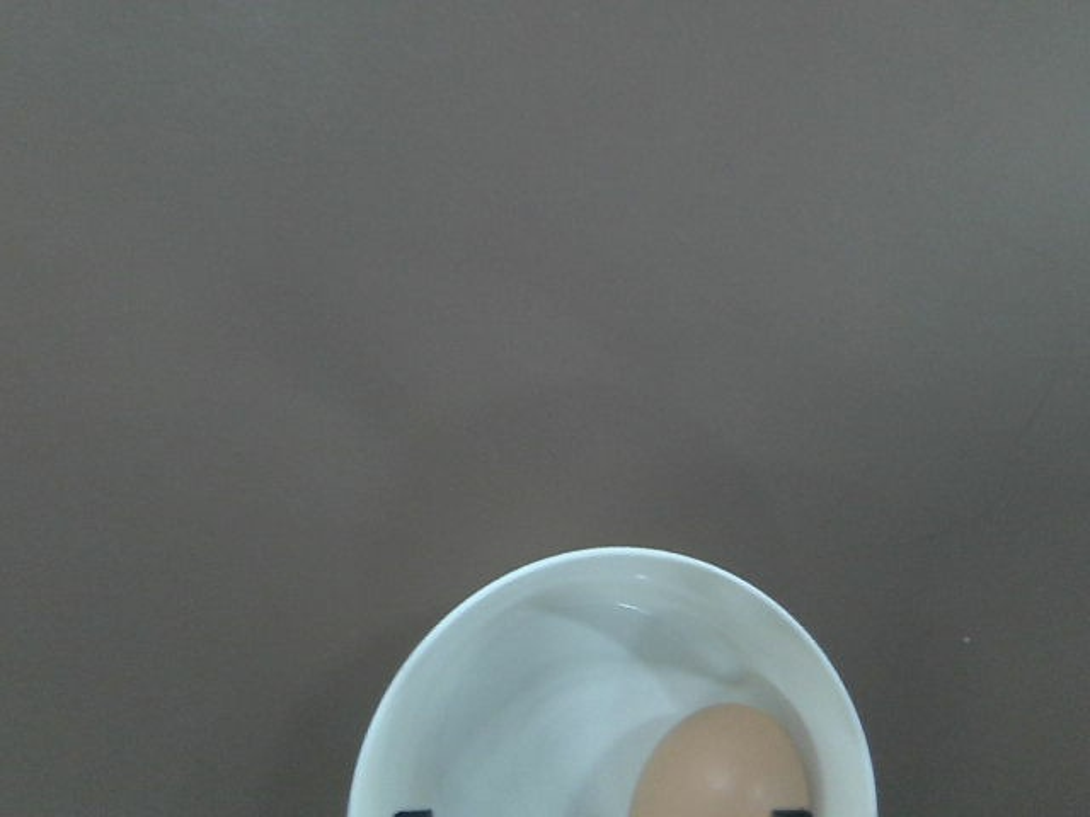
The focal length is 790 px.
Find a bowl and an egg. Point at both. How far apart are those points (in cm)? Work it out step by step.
Bowl: at (511, 681), depth ≈ 21.6 cm
Egg: at (724, 768), depth ≈ 19.9 cm
Gap in the image plane ≈ 5.7 cm
Depth gap = 21.6 - 19.9 = 1.7 cm
Straight-line distance = √(gap in the image plane² + depth gap²) = √(5.7² + 1.7²) = 5.9 cm
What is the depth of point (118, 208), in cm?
23.2
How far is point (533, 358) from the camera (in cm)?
23.7
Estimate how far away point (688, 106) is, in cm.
25.4
